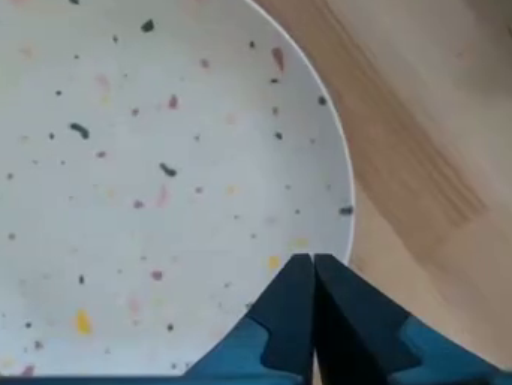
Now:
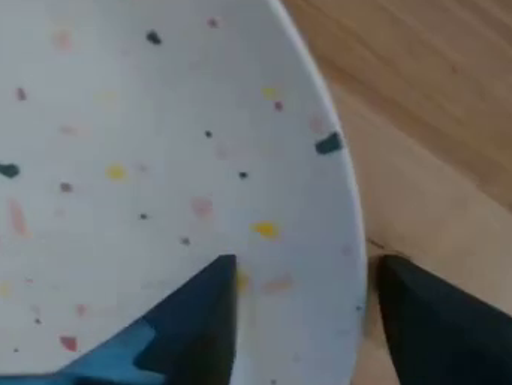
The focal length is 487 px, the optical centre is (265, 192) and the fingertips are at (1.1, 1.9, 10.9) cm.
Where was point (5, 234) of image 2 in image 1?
[150, 204]
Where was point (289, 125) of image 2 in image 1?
[330, 197]
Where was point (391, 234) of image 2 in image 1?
[356, 256]
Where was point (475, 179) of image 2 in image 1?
[402, 238]
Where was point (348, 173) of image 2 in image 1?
[351, 226]
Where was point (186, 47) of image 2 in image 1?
[293, 146]
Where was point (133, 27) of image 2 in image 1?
[271, 128]
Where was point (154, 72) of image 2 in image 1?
[272, 151]
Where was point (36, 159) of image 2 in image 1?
[189, 171]
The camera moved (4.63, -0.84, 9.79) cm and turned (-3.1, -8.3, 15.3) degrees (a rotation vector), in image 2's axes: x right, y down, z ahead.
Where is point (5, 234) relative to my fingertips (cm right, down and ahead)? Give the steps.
Match in image 1: (150, 204)
Lens distortion: small
With the camera's turn undone = (150, 204) rotated by (3.1, 8.3, -15.3) degrees = (225, 198)
Disparity in x = 225 - 5 = 220 px
Pixels from centre = 225 - 265 = -40 px
Depth = (focal length * move right - pixels from centre * move ahead) / disparity = (487 * 4.63 - (-40) * 9.79) / 220 = (2254.81 - (-391.6)) / 220 = 2646.41 / 220 = 12.0 cm
Right of the camera = (x - centre x) * depth / focal length = (5 - 265) * 12.0 / 487 = -6.4 cm
Down from the camera = (y - centre y) * depth / focal length = (234 - 192) * 12.0 / 487 = 1.0 cm
From the fingertips = (right, down, depth) - fingertips = (-6.4, 1.0, 12.0) - (1.1, 1.9, 10.9) = (-7.5, -0.9, 1.1) cm
Between the fingers? no
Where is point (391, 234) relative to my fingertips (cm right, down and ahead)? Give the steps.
Match in image 1: (356, 256)
Lens distortion: small
With the camera's turn undone = (356, 256) rotated by (3.1, 8.3, -15.3) degrees = (441, 195)
Disparity in x = 441 - 391 = 50 px
Pixels from centre = 441 - 265 = 176 px
Depth = (focal length * move right - pixels from centre * move ahead) / disparity = (487 * 4.63 - 176 * 9.79) / 50 = (2254.81 - 1723.04) / 50 = 531.77 / 50 = 10.6 cm
Right of the camera = (x - centre x) * depth / focal length = (391 - 265) * 10.6 / 487 = 2.7 cm
Down from the camera = (y - centre y) * depth / focal length = (234 - 192) * 10.6 / 487 = 0.9 cm
From the fingertips = (right, down, depth) - fingertips = (2.7, 0.9, 10.6) - (1.1, 1.9, 10.9) = (1.6, -1.0, -0.3) cm
Between the fingers? yes
